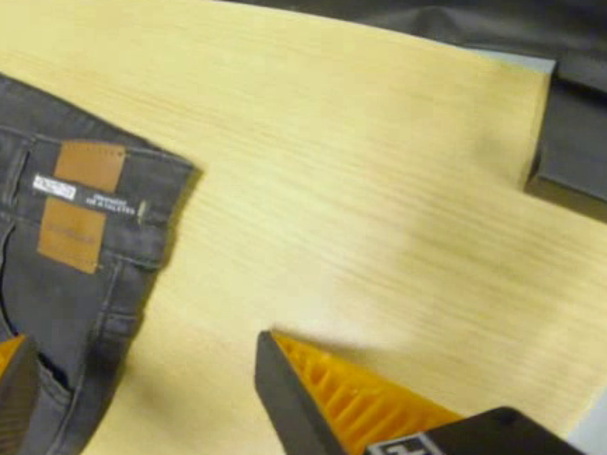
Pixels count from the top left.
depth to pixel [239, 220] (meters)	0.189
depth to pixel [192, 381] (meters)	0.177
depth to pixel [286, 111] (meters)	0.196
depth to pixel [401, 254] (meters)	0.176
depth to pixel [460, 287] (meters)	0.170
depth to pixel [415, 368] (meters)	0.166
